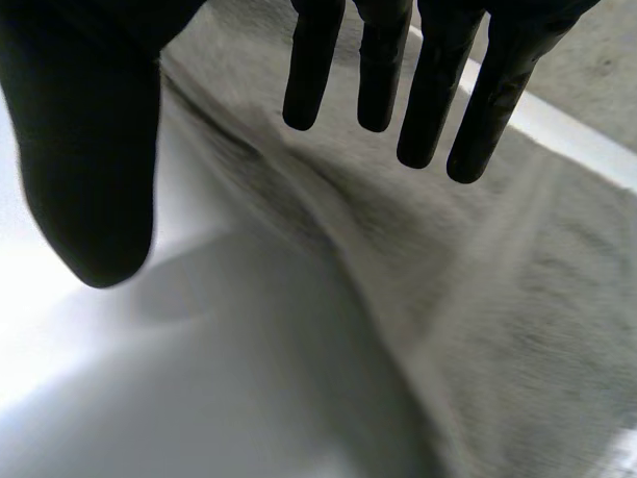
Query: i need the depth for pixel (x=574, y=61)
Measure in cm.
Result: 57.5cm.
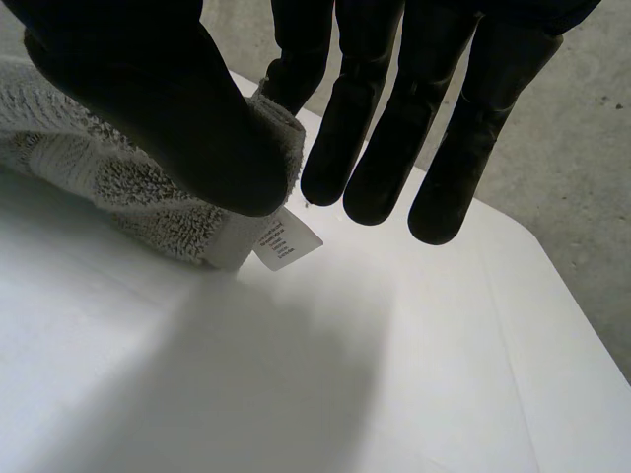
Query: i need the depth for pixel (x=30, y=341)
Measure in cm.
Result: 13.3cm.
